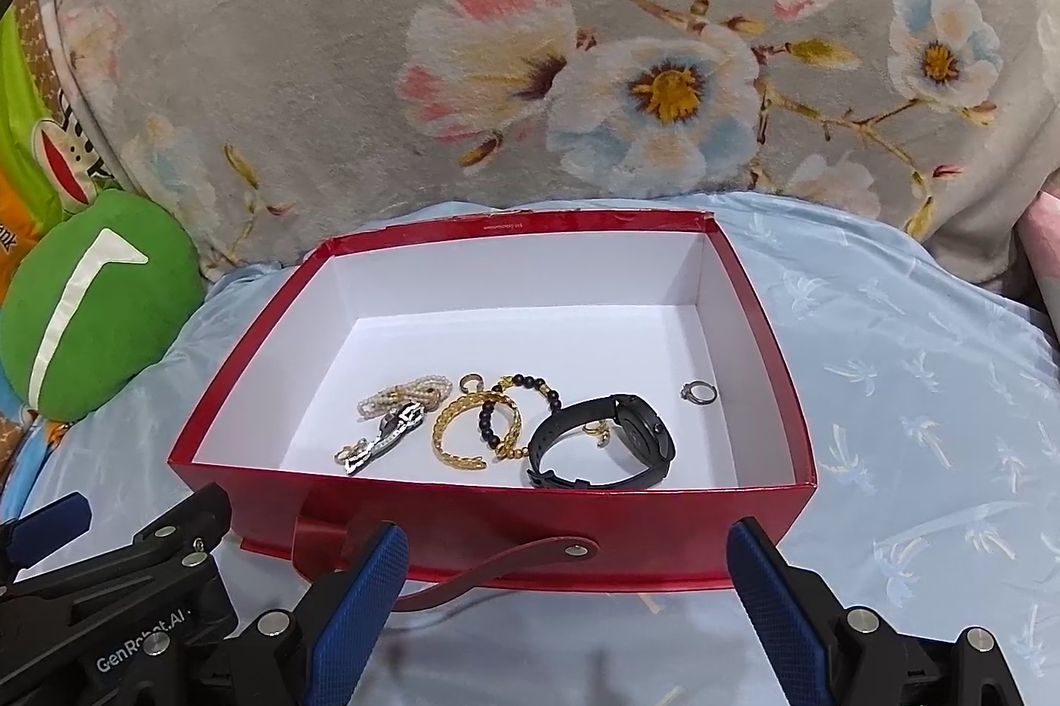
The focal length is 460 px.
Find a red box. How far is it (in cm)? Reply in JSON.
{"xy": [600, 303], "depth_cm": 38.9}
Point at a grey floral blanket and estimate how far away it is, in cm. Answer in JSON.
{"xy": [293, 74], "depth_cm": 31.0}
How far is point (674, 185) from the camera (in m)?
0.452
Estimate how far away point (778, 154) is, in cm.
41.0
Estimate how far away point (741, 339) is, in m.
0.268
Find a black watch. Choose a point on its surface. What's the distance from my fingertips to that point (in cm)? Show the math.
Where the fingertips would meet: at (571, 534), depth ≈ 12.9 cm
Black watch: at (646, 434), depth ≈ 25.5 cm
Ahead = object depth - fingertip depth = 25.5 - 12.9 = 12.6 cm
Right of the fingertips ≈ 4.2 cm
Down from the fingertips ≈ -2.1 cm
Straight-line distance = √(ahead² + right² + down²) = √(12.6² + 4.2² + (-2.1)²) = 13.4 cm
